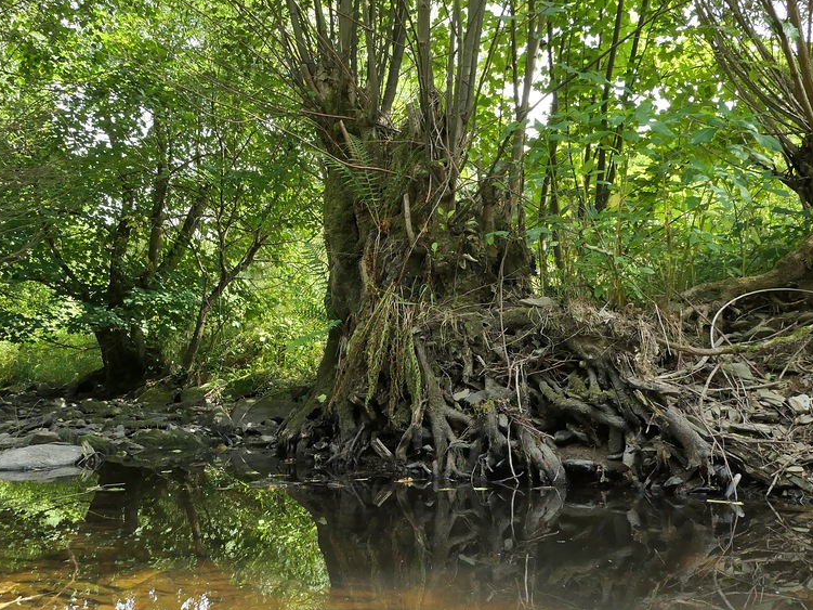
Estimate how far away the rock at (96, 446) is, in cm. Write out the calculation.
Opposite edges: (79, 436), (116, 451)
Actual size ≈ 37.5 cm
Size in the image = √((116 - 79)² + (451 - 436)²) = 40 px
Focal length ≈ 670 px
Distance from the camera = focal length × actual size / size in the image = 670 × 37.5 / 40 = 628.1 cm
